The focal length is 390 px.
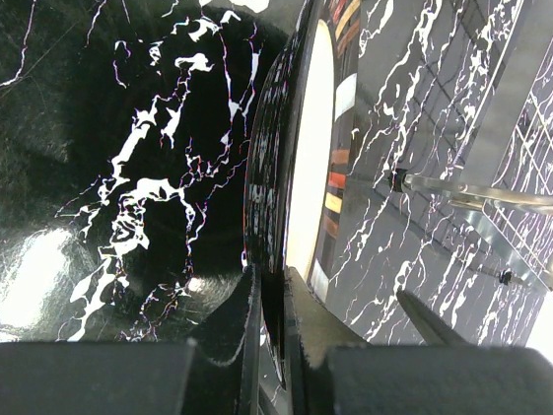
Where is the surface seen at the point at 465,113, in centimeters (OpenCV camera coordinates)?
(21.0, -10.4, 42.5)

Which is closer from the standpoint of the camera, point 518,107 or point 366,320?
point 518,107

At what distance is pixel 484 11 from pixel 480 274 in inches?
13.63

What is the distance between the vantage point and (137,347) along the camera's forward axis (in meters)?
0.04

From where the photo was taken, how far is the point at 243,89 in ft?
0.81

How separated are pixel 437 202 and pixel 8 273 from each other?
1.298 feet

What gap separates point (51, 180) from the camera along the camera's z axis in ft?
0.63

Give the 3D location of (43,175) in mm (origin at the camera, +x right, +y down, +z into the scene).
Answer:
(-114, -15, 189)

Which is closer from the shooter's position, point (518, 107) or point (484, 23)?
point (518, 107)

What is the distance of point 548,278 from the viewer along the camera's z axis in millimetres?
579

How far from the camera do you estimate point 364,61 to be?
0.31 m

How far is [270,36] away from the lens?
0.826 feet

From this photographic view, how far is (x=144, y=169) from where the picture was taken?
0.22 metres

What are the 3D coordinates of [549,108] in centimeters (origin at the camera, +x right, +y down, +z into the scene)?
(41.2, -14.9, 57.3)

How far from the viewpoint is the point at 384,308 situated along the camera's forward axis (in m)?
0.41

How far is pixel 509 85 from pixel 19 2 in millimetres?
366

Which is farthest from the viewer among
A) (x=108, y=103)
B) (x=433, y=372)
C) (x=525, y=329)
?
(x=525, y=329)

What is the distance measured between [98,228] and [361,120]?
219 mm

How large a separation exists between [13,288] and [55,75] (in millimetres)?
107

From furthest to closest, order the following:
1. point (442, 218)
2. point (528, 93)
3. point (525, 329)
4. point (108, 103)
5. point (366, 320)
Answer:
1. point (525, 329)
2. point (442, 218)
3. point (366, 320)
4. point (528, 93)
5. point (108, 103)

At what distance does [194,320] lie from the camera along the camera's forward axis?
0.09 m

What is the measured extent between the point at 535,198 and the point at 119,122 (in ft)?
0.94
